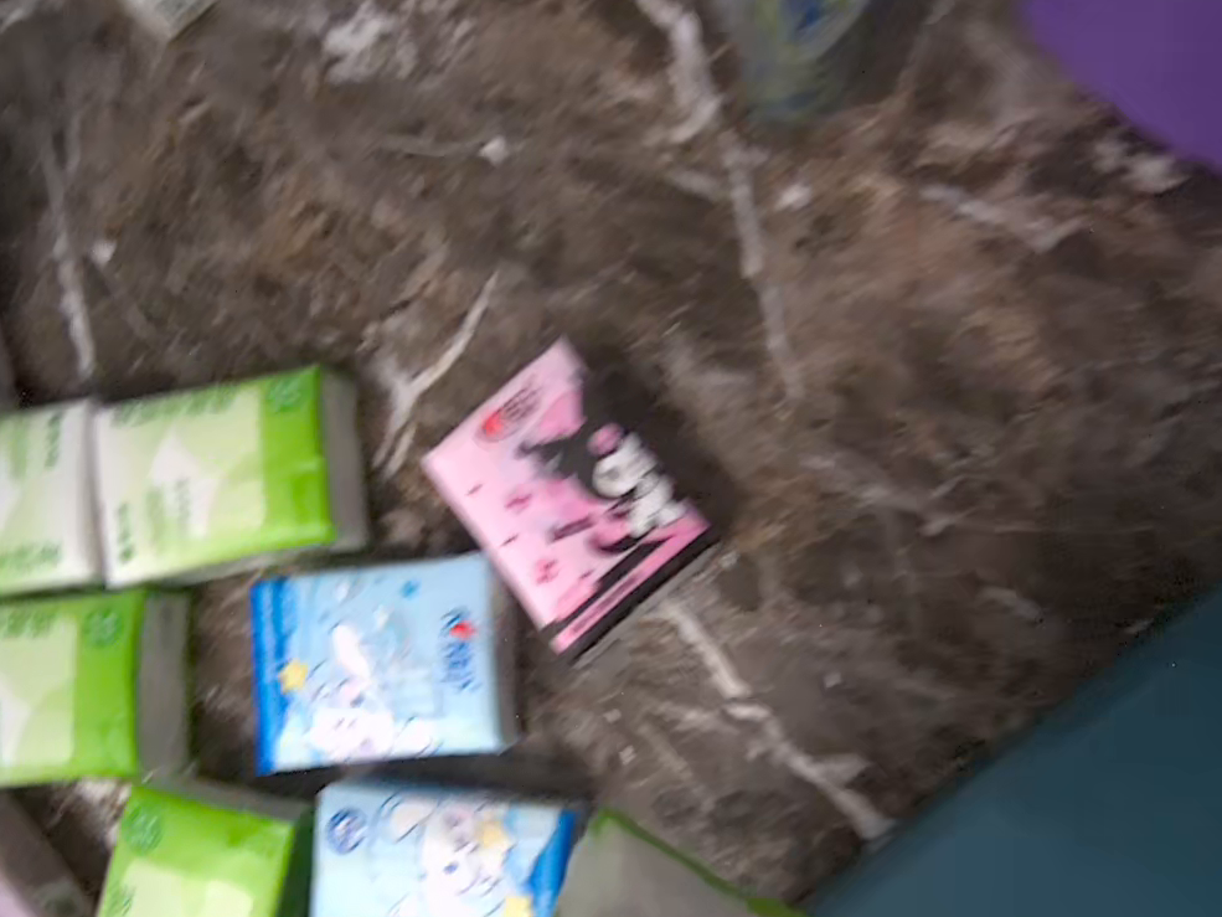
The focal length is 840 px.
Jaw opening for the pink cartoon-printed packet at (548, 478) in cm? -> 7.0
